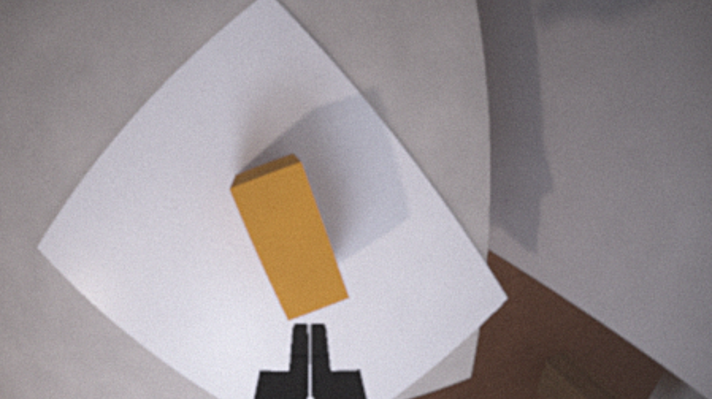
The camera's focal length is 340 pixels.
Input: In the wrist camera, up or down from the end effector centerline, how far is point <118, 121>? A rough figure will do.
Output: 5 inches up
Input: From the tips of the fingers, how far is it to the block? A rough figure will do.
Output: 4 inches
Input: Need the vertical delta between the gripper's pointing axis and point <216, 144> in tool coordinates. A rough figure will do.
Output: 4 inches up
